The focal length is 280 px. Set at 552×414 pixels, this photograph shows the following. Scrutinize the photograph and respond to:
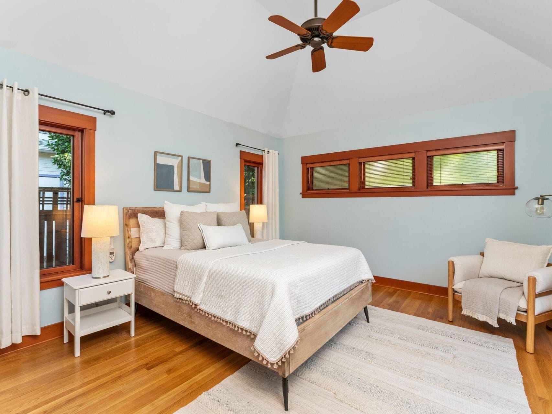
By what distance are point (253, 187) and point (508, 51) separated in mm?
3787

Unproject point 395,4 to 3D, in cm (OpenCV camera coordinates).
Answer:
(132, -224, 304)

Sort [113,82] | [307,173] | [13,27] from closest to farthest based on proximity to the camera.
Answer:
[13,27] → [113,82] → [307,173]

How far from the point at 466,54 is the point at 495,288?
8.37 ft

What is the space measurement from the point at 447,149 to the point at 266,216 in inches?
107

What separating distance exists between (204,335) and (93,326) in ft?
3.35

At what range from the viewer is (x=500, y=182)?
3402 mm

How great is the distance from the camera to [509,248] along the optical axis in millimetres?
2854

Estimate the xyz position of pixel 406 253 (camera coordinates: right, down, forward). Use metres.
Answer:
(1.90, 0.68, 4.00)

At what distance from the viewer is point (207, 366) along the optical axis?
212 centimetres

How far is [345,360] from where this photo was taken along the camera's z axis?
7.20 feet

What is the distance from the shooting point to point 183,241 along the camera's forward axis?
290cm

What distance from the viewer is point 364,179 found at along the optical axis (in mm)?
4422

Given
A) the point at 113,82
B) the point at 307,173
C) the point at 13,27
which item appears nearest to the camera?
the point at 13,27

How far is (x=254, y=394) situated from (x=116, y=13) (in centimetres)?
329

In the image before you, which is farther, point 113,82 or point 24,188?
point 113,82

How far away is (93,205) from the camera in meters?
2.44

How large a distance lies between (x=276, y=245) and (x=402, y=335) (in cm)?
151

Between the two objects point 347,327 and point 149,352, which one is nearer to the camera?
point 149,352

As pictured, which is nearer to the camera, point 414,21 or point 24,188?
point 24,188

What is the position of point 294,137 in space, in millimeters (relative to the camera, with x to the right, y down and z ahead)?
(344, -1305, 5191)

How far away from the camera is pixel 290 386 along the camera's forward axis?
6.21ft

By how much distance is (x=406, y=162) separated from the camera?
13.3 feet
